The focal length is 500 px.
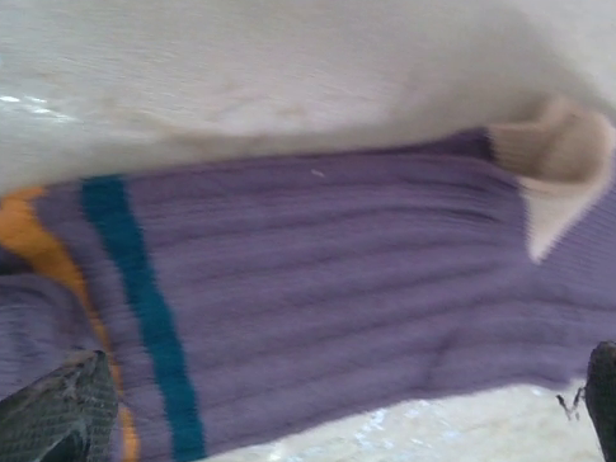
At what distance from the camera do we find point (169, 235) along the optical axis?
0.124 m

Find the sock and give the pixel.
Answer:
(347,282)

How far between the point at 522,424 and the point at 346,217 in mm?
125

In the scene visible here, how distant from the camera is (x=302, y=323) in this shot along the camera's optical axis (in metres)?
0.142

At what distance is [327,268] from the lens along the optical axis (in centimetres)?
13.6

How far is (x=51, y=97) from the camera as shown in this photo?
115 millimetres

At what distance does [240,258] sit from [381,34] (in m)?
0.067

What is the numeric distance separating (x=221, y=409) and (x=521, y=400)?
113 mm

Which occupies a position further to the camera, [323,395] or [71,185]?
[323,395]

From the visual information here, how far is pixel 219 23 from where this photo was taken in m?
0.113

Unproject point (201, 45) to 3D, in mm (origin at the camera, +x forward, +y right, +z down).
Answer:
(115, -25, -44)

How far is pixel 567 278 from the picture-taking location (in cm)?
15.0

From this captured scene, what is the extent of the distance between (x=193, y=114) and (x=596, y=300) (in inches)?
5.37

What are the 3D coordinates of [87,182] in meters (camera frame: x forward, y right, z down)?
(0.118, -0.051, -0.012)

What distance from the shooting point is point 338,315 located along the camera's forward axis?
143mm

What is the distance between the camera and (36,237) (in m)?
0.118

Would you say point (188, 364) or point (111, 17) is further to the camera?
point (188, 364)

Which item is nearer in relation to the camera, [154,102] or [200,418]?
[154,102]
